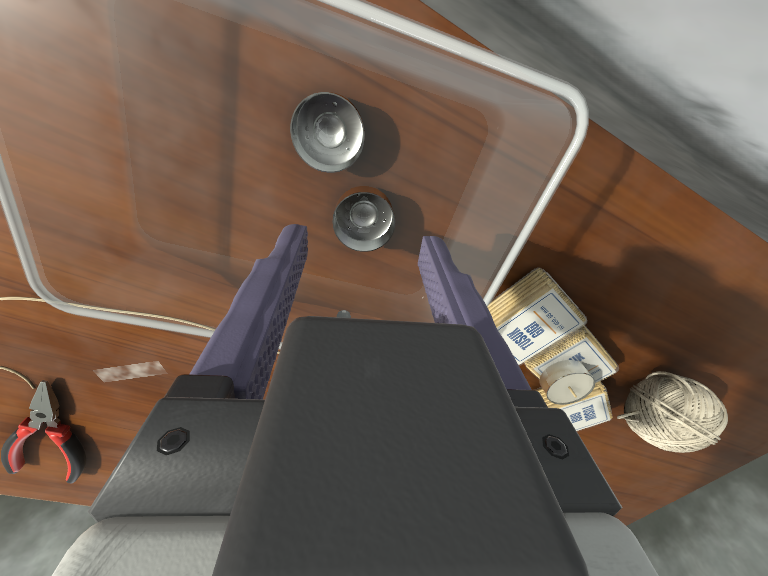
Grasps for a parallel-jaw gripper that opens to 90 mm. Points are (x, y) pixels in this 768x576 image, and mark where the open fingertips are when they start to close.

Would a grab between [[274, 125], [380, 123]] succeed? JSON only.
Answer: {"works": true}

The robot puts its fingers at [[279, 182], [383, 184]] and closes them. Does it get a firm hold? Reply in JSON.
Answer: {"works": false, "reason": "slips"}

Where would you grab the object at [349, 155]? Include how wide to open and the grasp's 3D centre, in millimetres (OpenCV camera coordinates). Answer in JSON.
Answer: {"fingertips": [[279, 94], [373, 166]], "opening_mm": 61, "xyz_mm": [-31, -87, 180]}

